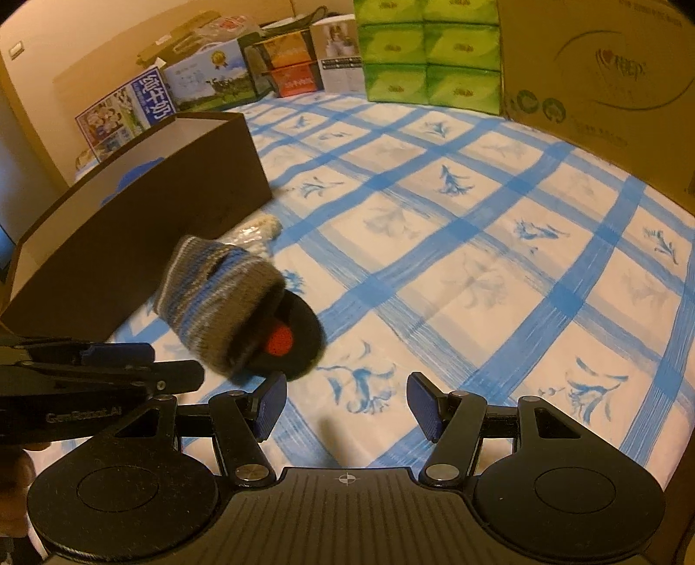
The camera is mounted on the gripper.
Tell me which of the surface at 490,140 and the surface at 327,274 sits nearer to the lens.
That's the surface at 327,274.

Need the closer of the surface at 607,198 and the surface at 527,143 to the camera.
Looks like the surface at 607,198.

Estimate how far the surface at 527,143 lies from the surface at 607,198 in the physical scene. (in centimetres)
It's about 14.4 centimetres.

